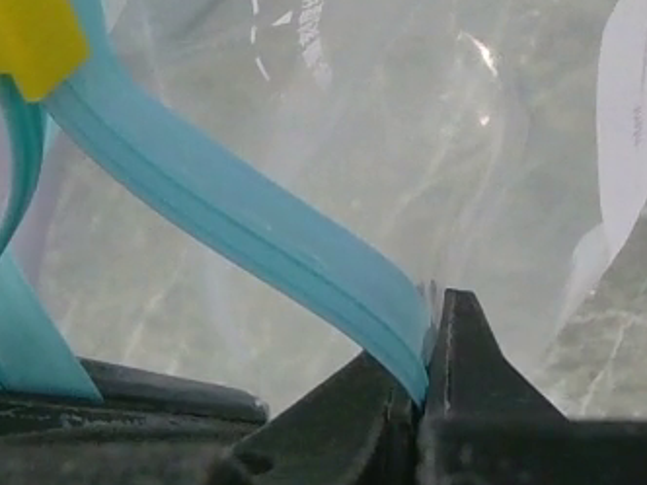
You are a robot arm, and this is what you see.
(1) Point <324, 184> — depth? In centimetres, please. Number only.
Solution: 44.9
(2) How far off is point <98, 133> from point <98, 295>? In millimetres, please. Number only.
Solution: 526
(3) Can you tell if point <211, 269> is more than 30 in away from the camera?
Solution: Nope
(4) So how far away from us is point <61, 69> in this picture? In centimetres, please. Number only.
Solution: 9.1
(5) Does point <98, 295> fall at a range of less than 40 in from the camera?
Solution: Yep
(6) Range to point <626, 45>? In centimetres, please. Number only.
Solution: 32.4
